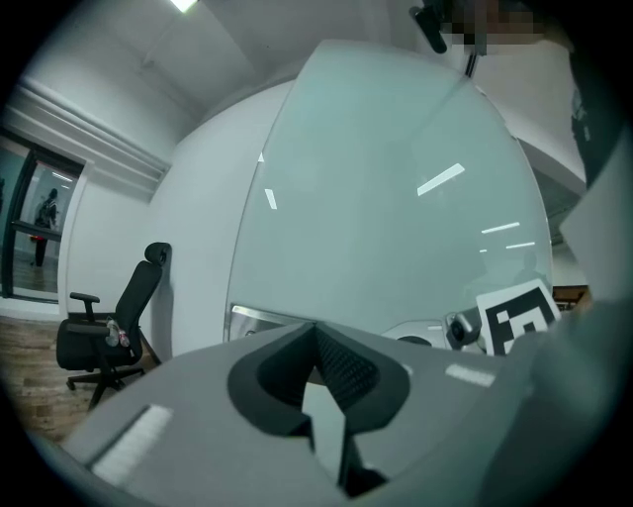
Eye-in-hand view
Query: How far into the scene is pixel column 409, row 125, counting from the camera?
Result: around 0.350 m
